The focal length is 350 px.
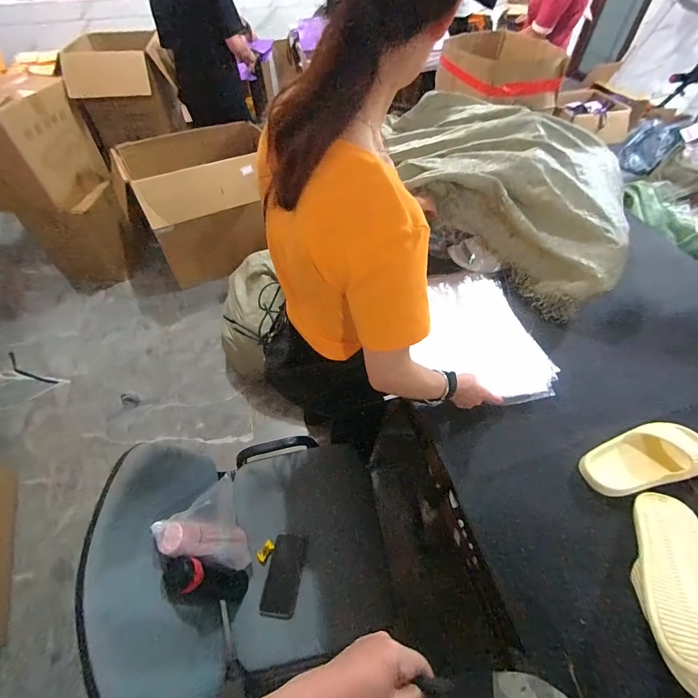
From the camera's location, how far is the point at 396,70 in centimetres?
41.7

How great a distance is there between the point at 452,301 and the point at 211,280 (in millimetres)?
1735

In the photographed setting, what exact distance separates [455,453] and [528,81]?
2.04 m

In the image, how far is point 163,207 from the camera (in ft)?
5.65

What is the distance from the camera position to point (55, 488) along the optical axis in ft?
4.92

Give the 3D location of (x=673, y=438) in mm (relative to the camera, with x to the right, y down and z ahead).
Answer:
(632, 175, 689)

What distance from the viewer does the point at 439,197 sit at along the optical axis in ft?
3.30

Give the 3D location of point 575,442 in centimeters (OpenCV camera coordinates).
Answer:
(45.9, 18.9, 71.8)

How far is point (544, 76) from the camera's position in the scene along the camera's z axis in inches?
72.57

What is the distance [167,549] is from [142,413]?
1.16m

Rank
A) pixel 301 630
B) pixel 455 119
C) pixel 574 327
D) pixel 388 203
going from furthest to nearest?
pixel 455 119
pixel 574 327
pixel 301 630
pixel 388 203

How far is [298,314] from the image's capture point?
71.7cm

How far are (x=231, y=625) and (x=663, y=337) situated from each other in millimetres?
1330

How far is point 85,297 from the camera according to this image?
2.08 m

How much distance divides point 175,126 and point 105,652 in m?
2.46

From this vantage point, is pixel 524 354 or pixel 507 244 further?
pixel 507 244

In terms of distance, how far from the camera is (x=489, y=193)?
0.94 m

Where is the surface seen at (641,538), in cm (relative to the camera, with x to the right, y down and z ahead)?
(48.0, 31.1, 58.3)

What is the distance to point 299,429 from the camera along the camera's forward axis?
1.67 m

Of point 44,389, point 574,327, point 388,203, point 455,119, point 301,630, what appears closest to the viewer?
point 388,203

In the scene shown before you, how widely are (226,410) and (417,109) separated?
1.42 m

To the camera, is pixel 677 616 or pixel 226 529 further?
pixel 226 529

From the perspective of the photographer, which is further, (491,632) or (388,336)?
(491,632)
